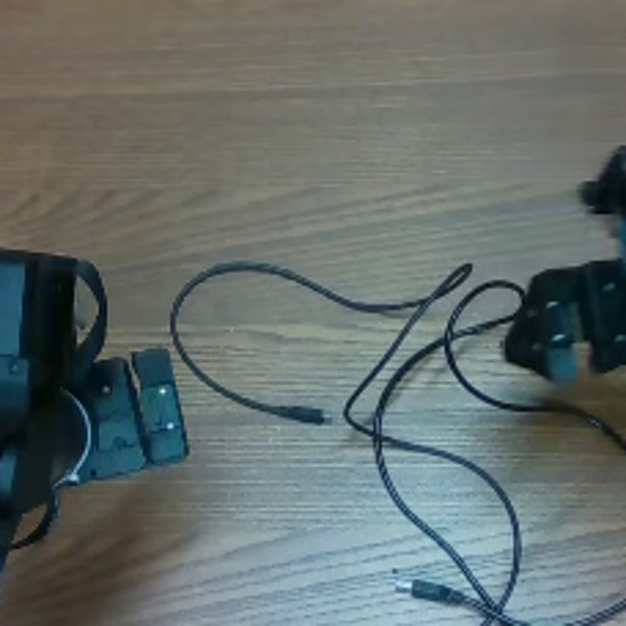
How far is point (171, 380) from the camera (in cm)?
72.5
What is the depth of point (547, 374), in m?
0.761
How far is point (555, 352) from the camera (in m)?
0.754
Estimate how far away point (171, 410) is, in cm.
72.0
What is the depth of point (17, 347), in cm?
57.9
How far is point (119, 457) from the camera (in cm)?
70.2
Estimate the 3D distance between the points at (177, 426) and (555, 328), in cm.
23.2
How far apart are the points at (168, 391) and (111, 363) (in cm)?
3.8
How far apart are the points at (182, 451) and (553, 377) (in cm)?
22.4
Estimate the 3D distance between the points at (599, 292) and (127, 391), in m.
0.282
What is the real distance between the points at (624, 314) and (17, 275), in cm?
36.1
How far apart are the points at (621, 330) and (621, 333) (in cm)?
0.2
